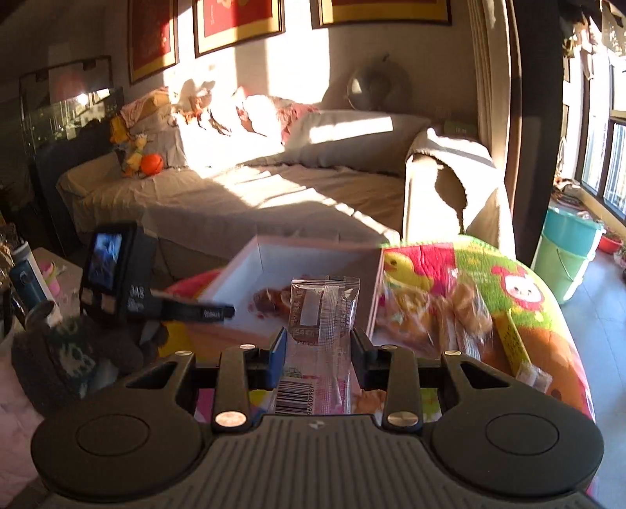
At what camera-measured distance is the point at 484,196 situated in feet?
1.97

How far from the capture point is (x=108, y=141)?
5.972 ft

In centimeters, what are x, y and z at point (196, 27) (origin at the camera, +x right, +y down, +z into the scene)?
(-83.6, -164.1, 138.1)

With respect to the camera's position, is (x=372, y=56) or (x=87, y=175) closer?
(x=372, y=56)

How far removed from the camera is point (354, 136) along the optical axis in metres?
1.25

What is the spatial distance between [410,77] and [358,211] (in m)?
0.87

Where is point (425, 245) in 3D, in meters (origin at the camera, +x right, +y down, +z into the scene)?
(0.207, -0.037, 0.532)

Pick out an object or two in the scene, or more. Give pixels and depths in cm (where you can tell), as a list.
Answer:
- open pink box (269, 254): 45.0 cm
- clear snack packet (321, 313)
- yellow duck (399, 270): 47.0 cm

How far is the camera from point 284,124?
4.363ft

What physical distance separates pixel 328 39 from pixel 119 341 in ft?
5.40

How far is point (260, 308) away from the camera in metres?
0.40

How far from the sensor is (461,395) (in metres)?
0.06

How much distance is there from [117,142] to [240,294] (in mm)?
2269

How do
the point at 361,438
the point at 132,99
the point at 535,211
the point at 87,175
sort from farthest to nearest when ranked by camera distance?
the point at 132,99
the point at 87,175
the point at 535,211
the point at 361,438

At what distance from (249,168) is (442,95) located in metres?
1.04

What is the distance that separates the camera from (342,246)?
41.9 cm

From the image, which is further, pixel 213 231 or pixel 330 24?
pixel 330 24

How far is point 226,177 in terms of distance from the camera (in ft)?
4.25
